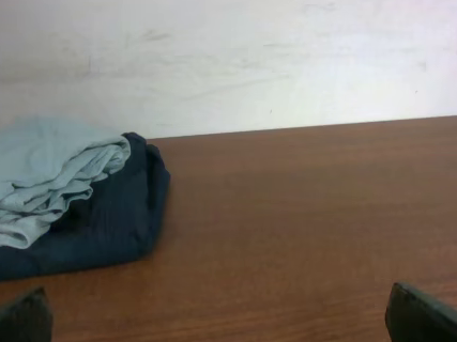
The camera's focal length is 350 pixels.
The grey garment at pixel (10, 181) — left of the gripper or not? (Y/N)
Y.
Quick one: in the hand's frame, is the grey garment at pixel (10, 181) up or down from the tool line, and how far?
Down 71 mm.
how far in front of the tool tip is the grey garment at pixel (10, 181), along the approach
218 mm.
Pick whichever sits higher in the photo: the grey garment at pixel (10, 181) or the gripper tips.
The grey garment at pixel (10, 181).
